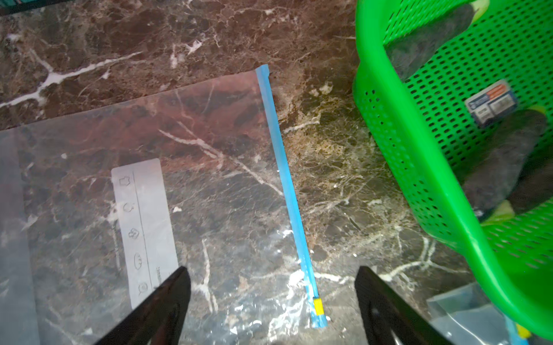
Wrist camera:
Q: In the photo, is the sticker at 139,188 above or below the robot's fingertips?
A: above
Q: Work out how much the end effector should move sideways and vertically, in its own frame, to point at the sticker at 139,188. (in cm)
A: left 14.2 centimetres, down 2.5 centimetres
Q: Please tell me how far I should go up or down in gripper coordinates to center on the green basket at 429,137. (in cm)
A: up 5.2 centimetres
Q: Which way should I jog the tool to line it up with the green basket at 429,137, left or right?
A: right
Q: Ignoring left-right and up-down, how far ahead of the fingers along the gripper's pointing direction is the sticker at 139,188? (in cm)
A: 11.4 centimetres
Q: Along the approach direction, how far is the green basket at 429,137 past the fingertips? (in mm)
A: 46 millimetres
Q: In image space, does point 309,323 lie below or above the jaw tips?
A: below
